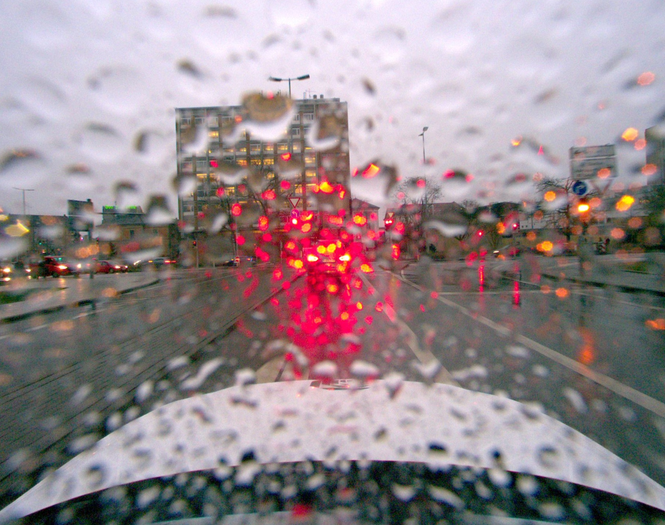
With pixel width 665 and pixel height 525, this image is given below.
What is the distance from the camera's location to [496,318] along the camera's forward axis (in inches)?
287

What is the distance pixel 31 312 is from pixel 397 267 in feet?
57.4

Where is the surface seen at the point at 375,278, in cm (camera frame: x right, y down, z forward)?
(271, 94, 2231)

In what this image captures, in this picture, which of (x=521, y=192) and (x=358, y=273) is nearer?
(x=521, y=192)

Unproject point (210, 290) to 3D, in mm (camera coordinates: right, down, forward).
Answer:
(-12934, 2859, 37817)

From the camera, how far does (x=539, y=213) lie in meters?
15.1

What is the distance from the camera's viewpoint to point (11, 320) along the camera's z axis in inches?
359

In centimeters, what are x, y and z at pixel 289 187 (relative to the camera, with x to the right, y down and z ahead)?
(-267, -468, 2219)

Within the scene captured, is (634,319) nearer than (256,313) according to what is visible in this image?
No

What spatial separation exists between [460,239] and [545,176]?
41391mm

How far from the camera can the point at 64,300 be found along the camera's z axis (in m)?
12.1

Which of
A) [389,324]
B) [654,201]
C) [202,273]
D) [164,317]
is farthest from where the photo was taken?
[202,273]

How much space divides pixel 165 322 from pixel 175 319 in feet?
1.04

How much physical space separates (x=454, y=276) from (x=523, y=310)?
44.3 feet

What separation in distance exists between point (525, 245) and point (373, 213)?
927 cm

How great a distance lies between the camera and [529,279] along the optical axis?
15332mm

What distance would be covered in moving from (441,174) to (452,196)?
1450 mm

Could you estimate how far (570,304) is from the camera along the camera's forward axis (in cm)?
1459

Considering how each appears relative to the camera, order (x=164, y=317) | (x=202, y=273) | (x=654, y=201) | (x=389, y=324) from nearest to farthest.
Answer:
(x=164, y=317) < (x=654, y=201) < (x=389, y=324) < (x=202, y=273)

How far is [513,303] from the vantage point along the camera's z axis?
29.3 feet

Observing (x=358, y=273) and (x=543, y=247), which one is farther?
(x=358, y=273)

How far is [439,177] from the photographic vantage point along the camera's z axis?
21.0 m

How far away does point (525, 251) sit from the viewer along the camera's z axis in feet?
50.4
